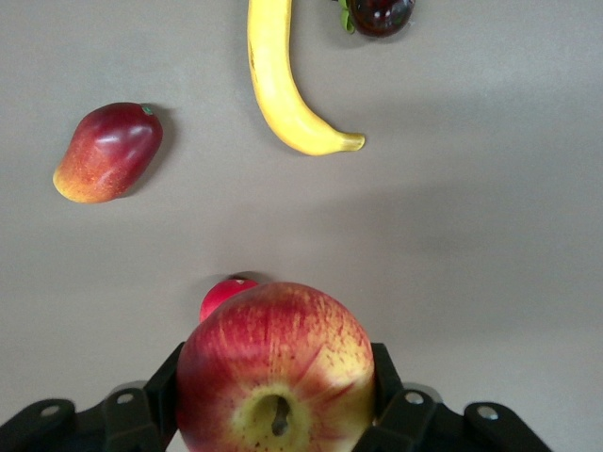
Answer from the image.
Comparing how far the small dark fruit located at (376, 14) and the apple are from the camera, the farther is the small dark fruit.
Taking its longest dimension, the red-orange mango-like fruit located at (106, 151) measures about 108 mm.
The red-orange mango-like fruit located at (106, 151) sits 324 mm from the camera.
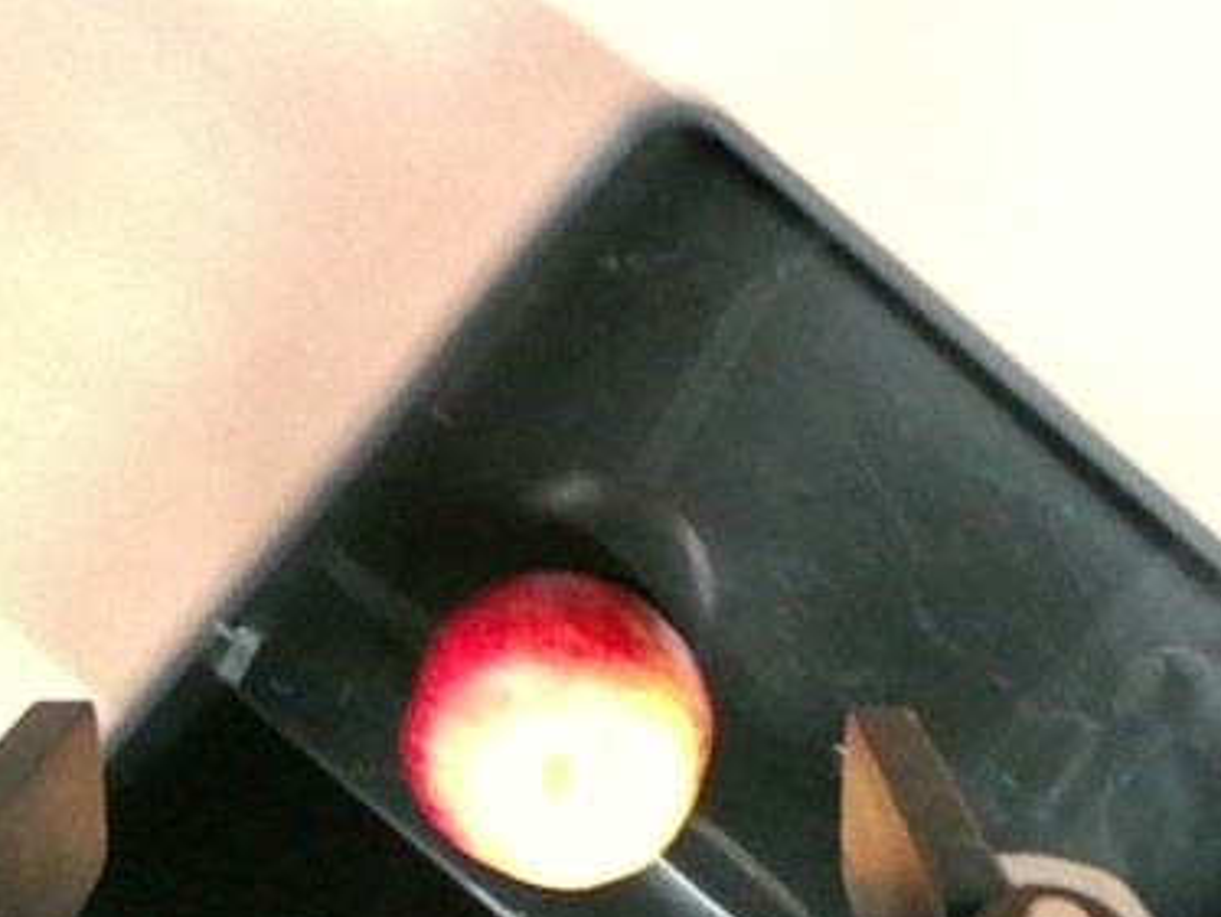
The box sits 334 mm from the camera.
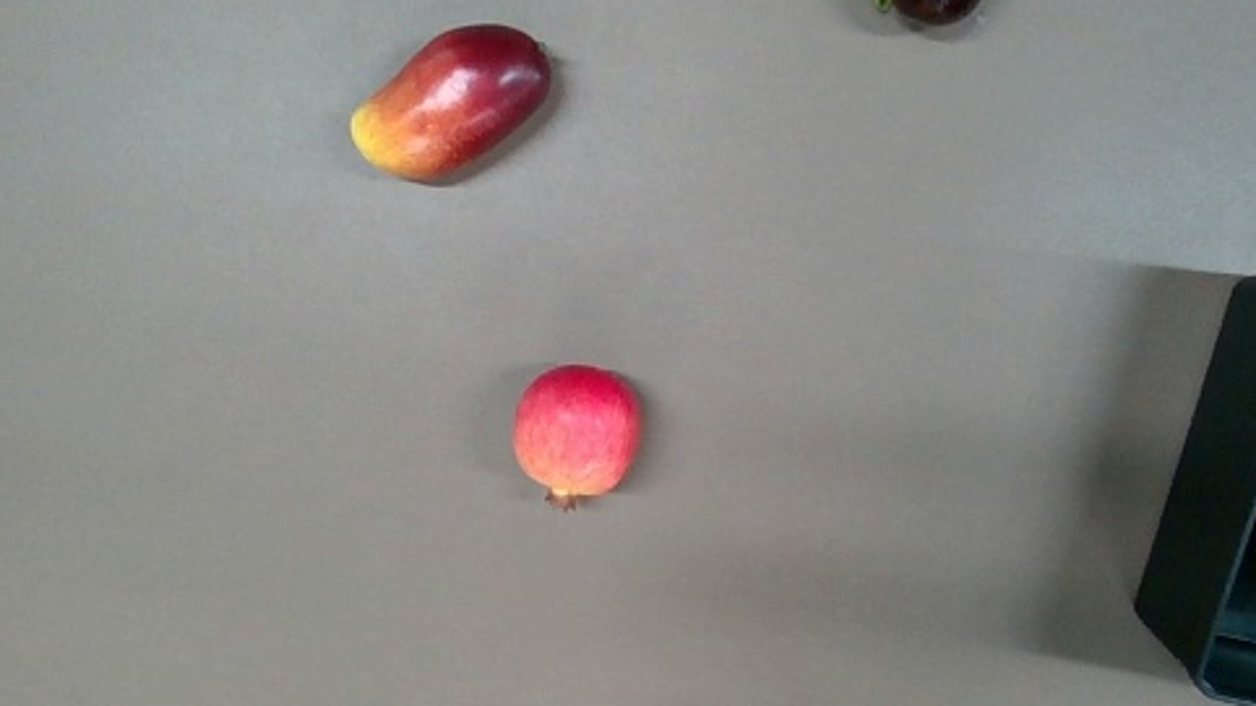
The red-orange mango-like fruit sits 568 mm from the camera.
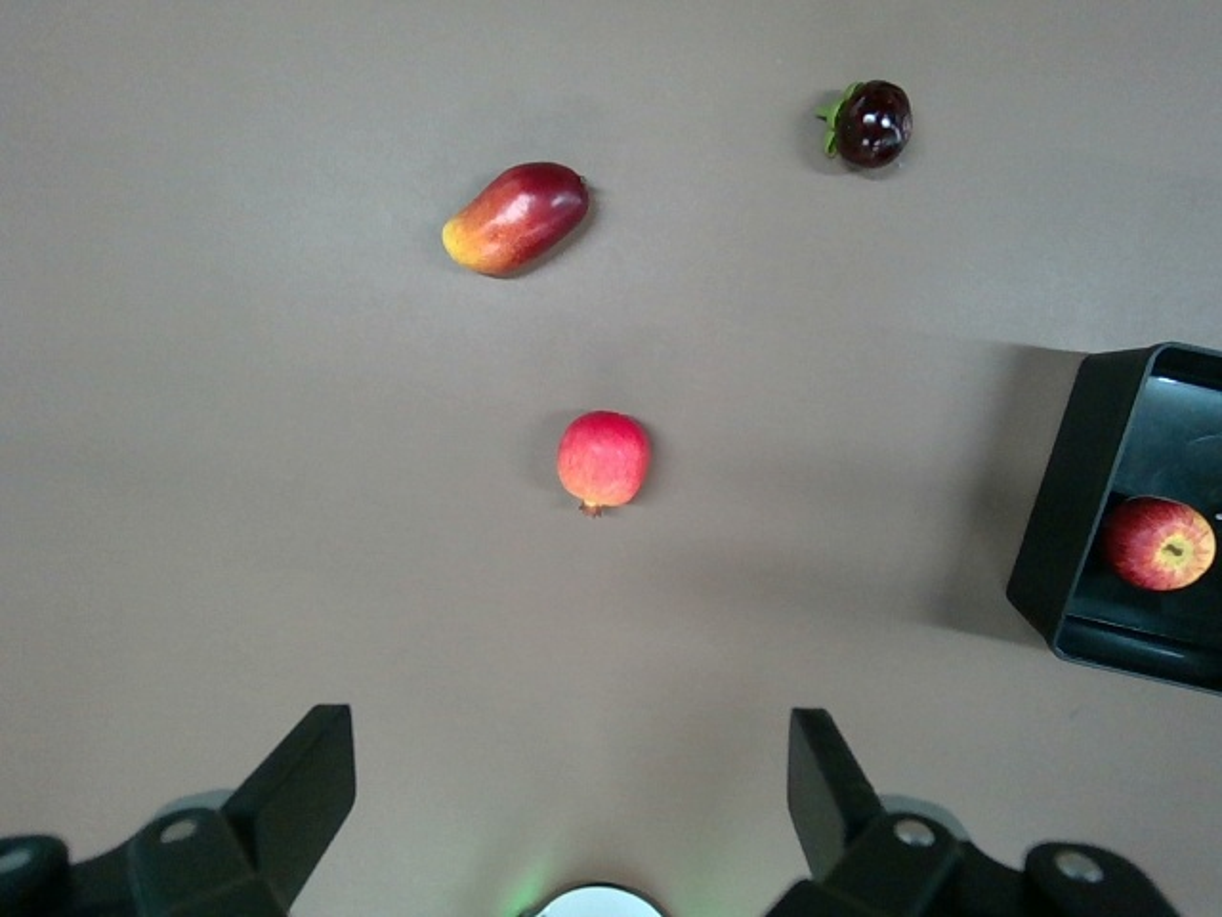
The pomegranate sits 587 mm from the camera.
